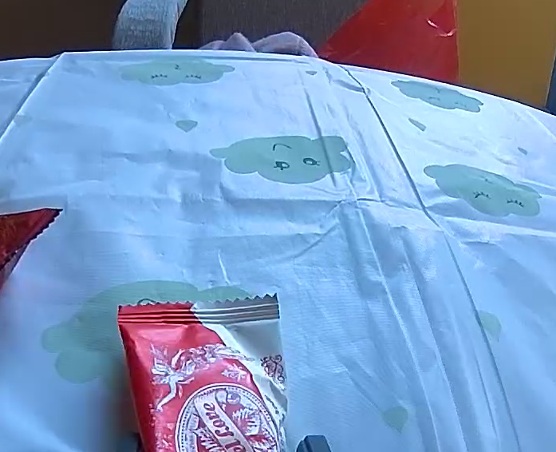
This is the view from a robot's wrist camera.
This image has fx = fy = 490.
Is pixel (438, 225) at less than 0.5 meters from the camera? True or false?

True

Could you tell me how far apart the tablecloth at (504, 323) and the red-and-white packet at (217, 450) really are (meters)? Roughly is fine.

About 0.12 meters, straight-line.

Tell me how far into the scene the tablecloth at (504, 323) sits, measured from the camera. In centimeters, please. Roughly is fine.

It's about 17 centimeters away.

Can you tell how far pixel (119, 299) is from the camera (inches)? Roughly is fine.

Around 6 inches.

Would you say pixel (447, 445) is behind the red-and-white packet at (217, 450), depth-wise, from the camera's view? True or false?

True

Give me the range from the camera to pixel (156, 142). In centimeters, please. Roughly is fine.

Depth: 23 centimeters.

